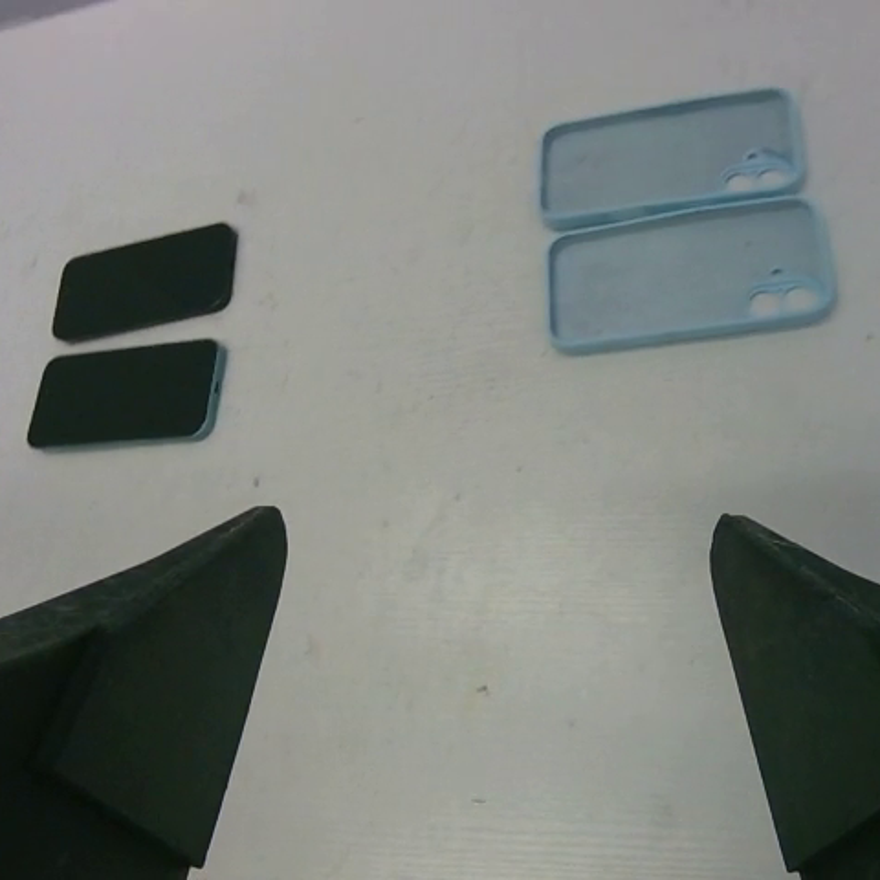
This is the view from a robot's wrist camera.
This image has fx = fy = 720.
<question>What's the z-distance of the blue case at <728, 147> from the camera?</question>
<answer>About 41.6cm.</answer>
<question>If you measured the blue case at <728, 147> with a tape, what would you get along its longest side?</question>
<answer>About 15.1cm.</answer>
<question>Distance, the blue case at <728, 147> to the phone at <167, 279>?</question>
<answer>About 38.2cm.</answer>
